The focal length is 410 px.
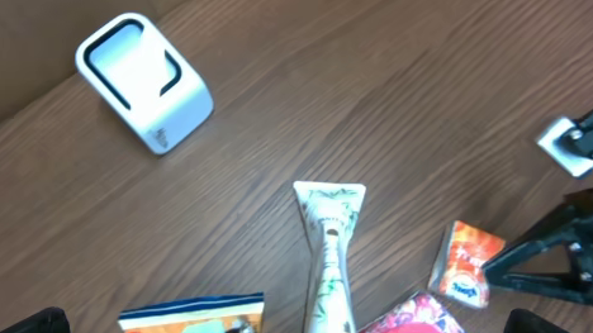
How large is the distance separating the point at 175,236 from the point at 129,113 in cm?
13.7

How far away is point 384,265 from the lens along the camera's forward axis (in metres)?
0.431

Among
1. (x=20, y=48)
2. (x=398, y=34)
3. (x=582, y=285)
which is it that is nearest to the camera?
(x=582, y=285)

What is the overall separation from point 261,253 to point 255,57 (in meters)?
0.246

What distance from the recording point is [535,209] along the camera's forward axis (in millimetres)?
455

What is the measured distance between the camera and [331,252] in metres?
0.371

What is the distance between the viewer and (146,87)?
424mm

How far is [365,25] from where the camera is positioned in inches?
21.25

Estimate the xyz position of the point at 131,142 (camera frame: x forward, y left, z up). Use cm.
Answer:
(47.7, 19.4, 2.8)

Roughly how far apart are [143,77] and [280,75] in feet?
0.541

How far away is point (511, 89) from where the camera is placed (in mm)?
508

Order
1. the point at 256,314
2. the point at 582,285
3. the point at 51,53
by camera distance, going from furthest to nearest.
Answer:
1. the point at 51,53
2. the point at 256,314
3. the point at 582,285

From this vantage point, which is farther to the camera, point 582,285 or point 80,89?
point 80,89

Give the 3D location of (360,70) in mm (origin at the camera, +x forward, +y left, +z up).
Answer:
(515, -78, 117)

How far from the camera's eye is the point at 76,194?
0.453 metres

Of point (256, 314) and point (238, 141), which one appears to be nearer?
point (256, 314)

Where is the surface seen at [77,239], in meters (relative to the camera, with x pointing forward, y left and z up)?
(0.434, 0.238, -0.080)

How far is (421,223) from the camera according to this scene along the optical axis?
0.447 meters

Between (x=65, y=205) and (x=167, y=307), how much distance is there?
0.182 m

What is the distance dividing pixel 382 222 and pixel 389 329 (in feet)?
0.403

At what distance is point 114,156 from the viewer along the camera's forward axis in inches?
18.52

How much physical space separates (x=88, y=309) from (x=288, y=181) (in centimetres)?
25.0

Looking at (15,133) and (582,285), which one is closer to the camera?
(582,285)
